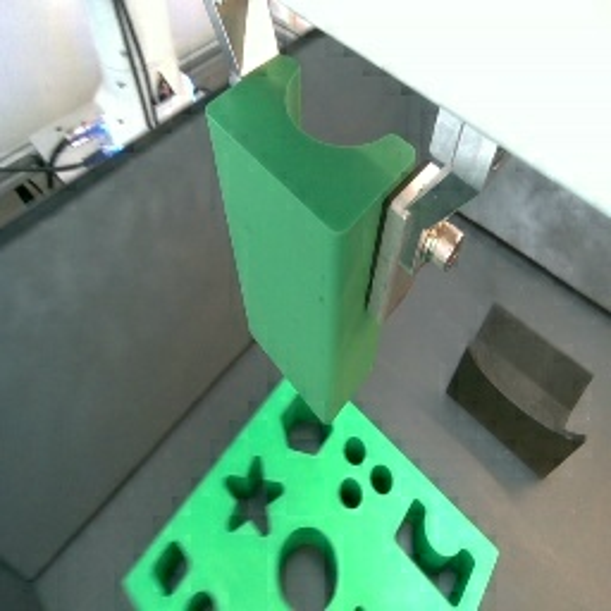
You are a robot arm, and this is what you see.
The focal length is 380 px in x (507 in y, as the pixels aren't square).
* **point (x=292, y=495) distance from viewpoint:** 34.5 centimeters
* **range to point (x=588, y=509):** 38.6 centimeters
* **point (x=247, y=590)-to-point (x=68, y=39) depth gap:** 39.3 centimeters
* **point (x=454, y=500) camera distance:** 39.0 centimeters
